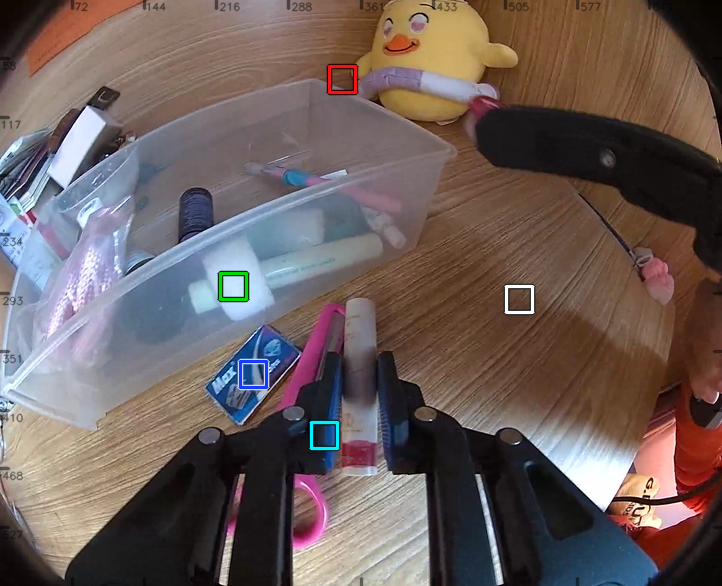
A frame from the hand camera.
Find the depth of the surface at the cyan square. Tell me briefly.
Roughly 2.8 inches from the viewpoint.
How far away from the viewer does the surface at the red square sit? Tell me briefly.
I'd estimate 11.7 inches.
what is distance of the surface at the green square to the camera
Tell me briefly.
Roughly 4.1 inches from the viewpoint.
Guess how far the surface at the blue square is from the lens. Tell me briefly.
It's roughly 4.8 inches from the lens.
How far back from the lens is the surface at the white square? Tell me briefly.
It's roughly 6.2 inches from the lens.
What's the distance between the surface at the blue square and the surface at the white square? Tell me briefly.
Best guess: 6.3 inches.
